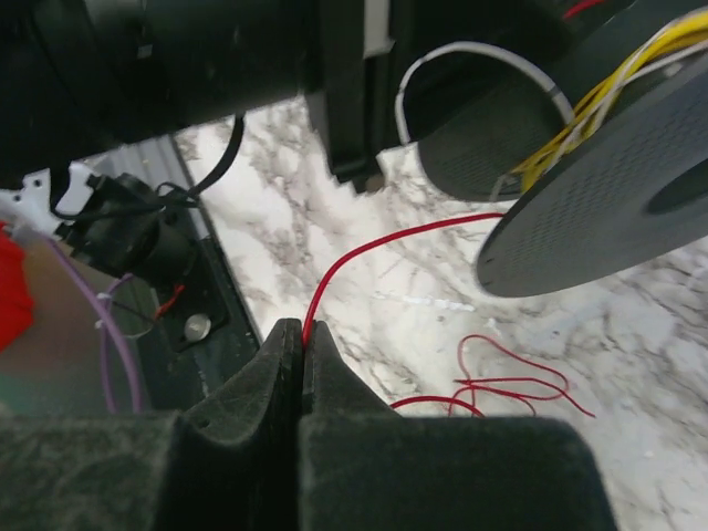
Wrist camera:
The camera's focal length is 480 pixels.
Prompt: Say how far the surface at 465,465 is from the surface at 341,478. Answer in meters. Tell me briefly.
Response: Approximately 0.008 metres.

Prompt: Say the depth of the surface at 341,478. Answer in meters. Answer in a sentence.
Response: It's about 0.031 metres away.

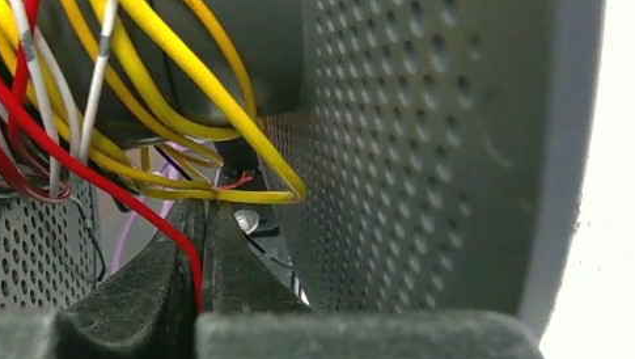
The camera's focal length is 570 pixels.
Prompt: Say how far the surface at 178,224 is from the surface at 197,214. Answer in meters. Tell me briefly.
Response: Approximately 0.008 metres.

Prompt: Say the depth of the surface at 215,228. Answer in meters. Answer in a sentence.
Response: It's about 0.117 metres away.

